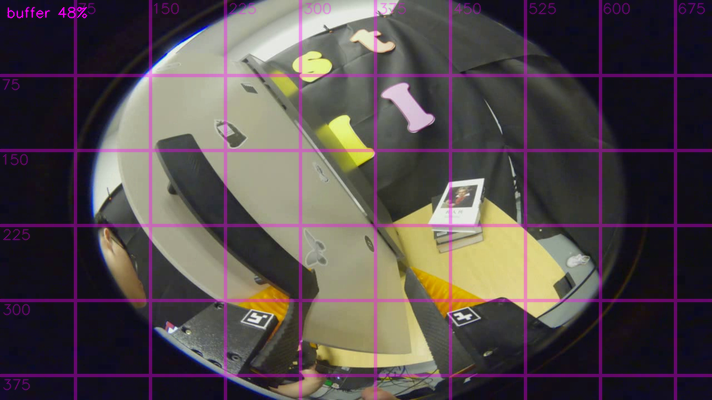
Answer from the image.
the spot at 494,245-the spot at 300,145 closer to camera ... The spot at 300,145.
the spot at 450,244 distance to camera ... 40.4cm.
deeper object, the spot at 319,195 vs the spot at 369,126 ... The spot at 369,126.
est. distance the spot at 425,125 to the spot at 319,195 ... 65.2cm.
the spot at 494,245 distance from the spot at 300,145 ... 48.1cm.
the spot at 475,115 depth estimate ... 57.2cm.
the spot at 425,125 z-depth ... 65.2cm.
